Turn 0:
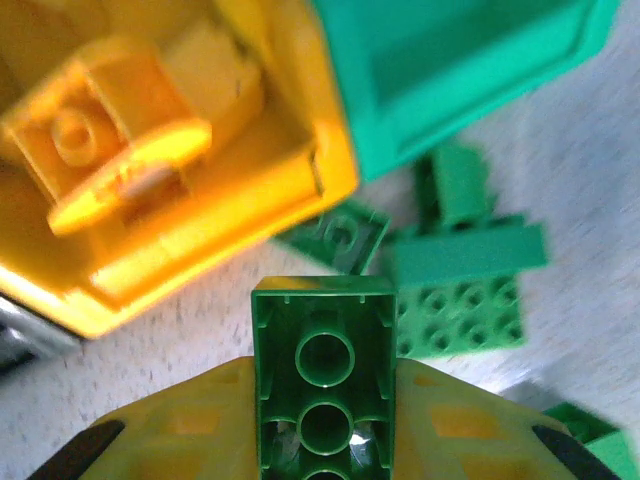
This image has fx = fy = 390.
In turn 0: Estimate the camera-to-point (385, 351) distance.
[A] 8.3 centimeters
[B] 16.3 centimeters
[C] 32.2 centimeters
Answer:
[A] 8.3 centimeters
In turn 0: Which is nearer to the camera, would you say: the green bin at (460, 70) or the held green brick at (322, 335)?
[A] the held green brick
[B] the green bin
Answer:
[A] the held green brick
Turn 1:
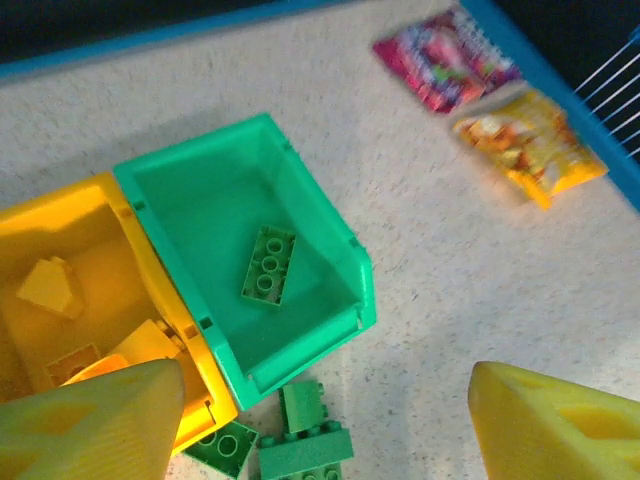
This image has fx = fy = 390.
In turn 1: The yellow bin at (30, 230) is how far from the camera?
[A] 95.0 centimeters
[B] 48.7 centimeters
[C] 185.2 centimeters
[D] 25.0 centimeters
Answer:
[D] 25.0 centimeters
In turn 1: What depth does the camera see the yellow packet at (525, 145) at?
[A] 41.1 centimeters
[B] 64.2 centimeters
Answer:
[A] 41.1 centimeters
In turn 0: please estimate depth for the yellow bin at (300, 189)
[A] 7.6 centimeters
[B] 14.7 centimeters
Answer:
[B] 14.7 centimeters
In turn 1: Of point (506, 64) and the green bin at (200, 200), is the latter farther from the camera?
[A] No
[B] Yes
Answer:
[A] No
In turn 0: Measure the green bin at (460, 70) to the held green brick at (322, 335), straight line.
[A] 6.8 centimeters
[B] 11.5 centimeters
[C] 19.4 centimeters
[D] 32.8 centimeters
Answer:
[B] 11.5 centimeters
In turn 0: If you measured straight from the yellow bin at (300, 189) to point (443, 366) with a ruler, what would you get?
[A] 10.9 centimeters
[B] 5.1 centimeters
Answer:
[A] 10.9 centimeters
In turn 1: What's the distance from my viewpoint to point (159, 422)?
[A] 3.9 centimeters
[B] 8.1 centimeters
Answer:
[B] 8.1 centimeters
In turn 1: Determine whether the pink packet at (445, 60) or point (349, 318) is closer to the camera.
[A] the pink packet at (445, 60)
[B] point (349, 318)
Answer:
[B] point (349, 318)
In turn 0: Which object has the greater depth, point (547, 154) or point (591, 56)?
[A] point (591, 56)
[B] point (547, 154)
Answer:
[B] point (547, 154)
